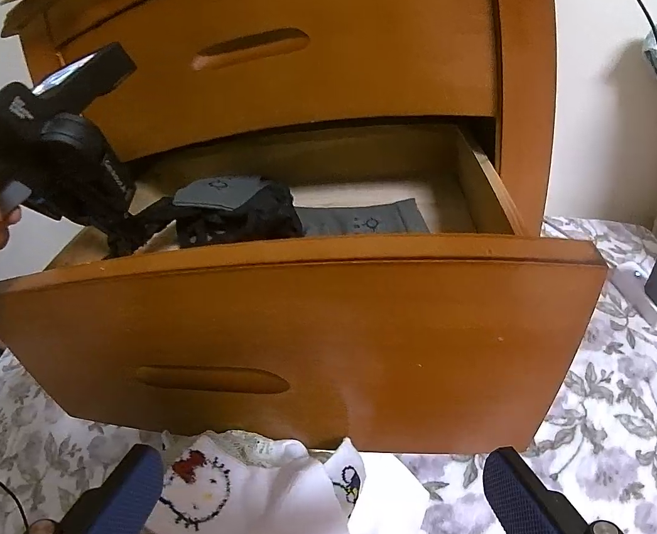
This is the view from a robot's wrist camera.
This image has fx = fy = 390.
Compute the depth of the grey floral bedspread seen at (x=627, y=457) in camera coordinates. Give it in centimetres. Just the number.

27.3

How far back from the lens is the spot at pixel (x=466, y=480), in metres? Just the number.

0.301

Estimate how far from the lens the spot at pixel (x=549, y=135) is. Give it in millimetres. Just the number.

268

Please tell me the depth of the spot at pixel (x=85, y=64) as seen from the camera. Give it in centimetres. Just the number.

18.5

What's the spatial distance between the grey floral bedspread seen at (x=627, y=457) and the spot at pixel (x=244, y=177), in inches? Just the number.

19.9

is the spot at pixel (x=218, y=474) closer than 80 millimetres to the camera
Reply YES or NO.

NO

